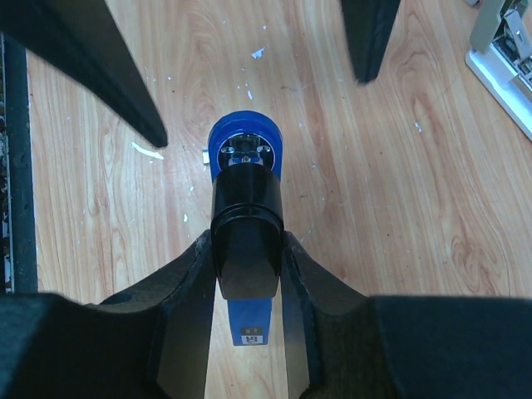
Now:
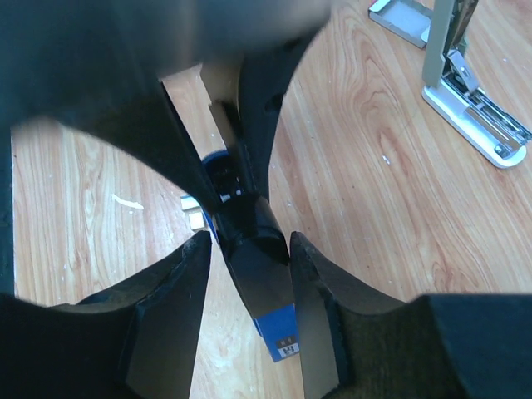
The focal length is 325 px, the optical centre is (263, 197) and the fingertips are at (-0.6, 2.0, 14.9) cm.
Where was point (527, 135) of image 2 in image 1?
out of view
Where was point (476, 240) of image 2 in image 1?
[501, 217]
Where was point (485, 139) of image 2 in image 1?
[527, 113]
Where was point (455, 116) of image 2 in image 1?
[499, 86]
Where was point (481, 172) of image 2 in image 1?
[517, 148]
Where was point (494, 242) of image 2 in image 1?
[519, 220]
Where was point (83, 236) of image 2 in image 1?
[102, 182]
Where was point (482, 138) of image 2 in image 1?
[523, 111]
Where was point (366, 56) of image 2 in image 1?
[409, 10]
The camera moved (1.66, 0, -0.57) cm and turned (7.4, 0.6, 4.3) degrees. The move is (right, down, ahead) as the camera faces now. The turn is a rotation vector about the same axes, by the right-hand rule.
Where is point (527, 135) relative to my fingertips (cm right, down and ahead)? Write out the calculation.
Same point in image 1: out of view, so can't triangulate
Estimated depth ≈ 26.1 cm
Right of the camera ≈ 21.5 cm
Down from the camera ≈ -5.1 cm
From the fingertips = (right, down, depth) - fingertips = (21.5, -5.1, 26.1) - (-0.6, 2.0, 14.9) = (22.1, -7.1, 11.2) cm
Between the fingers? no
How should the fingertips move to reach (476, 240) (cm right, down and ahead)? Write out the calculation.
Same point in image 1: (501, 217)
Lens distortion: small
Corrected for the turn = (501, 217) rotated by (-7.4, -0.6, -4.3) degrees = (501, 241)
Shift in x = 501 - 476 = 25 px
Pixels from centre = 501 - 263 = 238 px
Depth = (focal length * move right - pixels from centre * move ahead) / shift = (325 * 1.66 - 238 * (-0.57)) / 25 = (539.5 - (-135.66)) / 25 = 675.16 / 25 = 27.0 cm
Right of the camera ≈ 18.0 cm
Down from the camera ≈ 3.6 cm
From the fingertips = (right, down, depth) - fingertips = (18.0, 3.6, 27.0) - (-0.6, 2.0, 14.9) = (18.6, 1.6, 12.1) cm
Between the fingers? no
